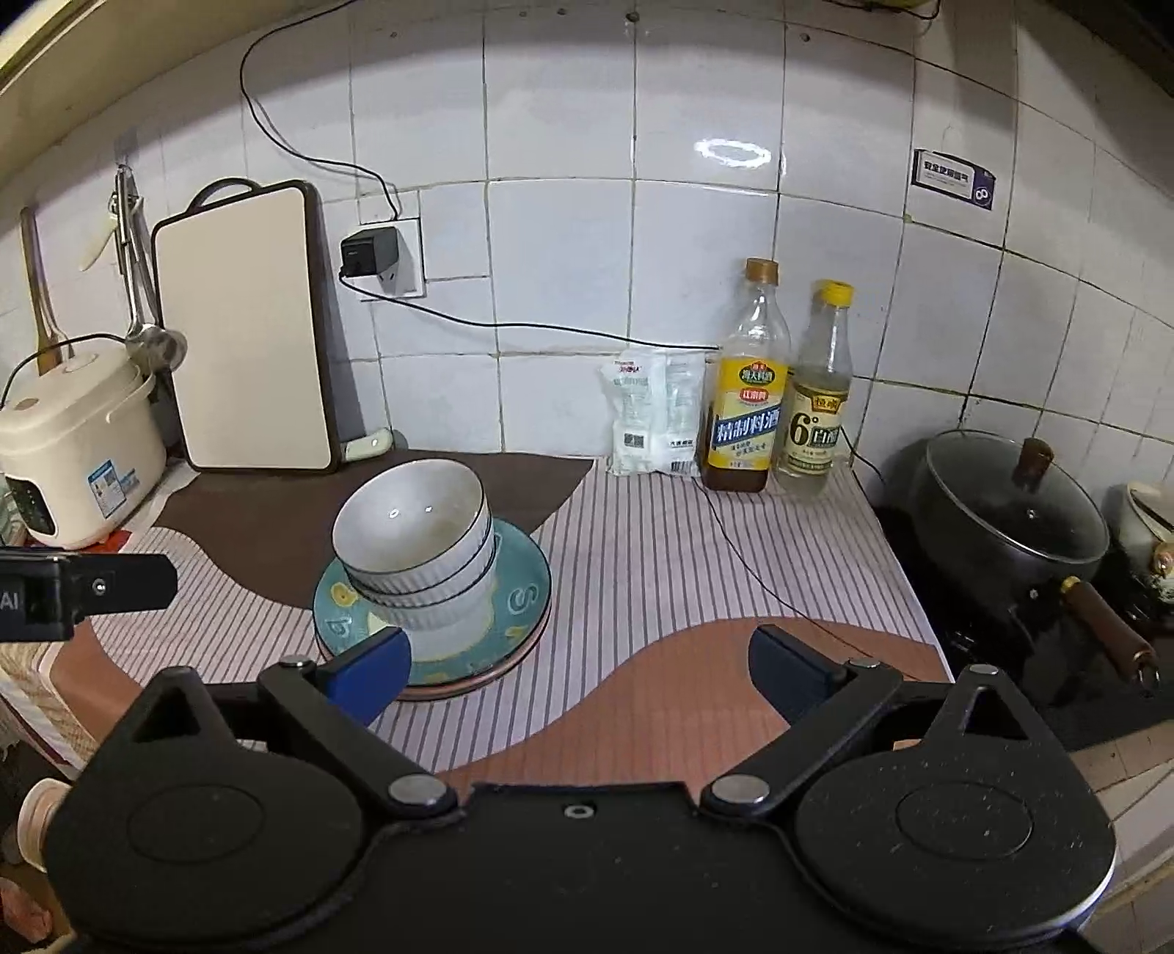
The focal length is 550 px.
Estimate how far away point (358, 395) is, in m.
0.663
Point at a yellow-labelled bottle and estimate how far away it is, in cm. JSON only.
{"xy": [752, 372], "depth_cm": 53.3}
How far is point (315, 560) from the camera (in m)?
0.524
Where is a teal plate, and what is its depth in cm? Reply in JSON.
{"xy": [344, 617], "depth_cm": 42.5}
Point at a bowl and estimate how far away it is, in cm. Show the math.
Pixel: (417, 521)
Opposite edges: (343, 565), (483, 488)
Size in the image = √((483 − 343)² + (565 − 488)²) = 160 px
Physical size ≈ 11.6 cm
Depth = focal length × physical size ÷ size in the image = 550 × 11.6 ÷ 160 = 39.9 cm
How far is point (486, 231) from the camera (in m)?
0.529
